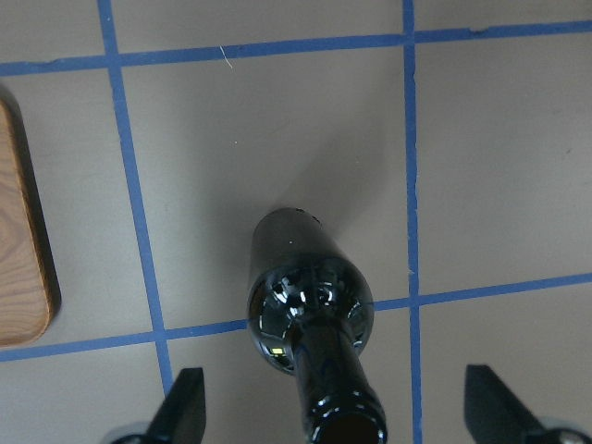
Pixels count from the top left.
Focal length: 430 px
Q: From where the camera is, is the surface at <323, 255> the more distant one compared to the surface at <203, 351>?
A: no
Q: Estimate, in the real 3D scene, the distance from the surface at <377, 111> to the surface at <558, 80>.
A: 16.6 cm
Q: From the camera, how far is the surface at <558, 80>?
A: 38.0 cm
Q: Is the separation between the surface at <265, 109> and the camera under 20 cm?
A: no
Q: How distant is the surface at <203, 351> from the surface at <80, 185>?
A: 18.3 cm
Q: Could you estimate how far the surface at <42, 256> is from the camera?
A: 36.6 cm
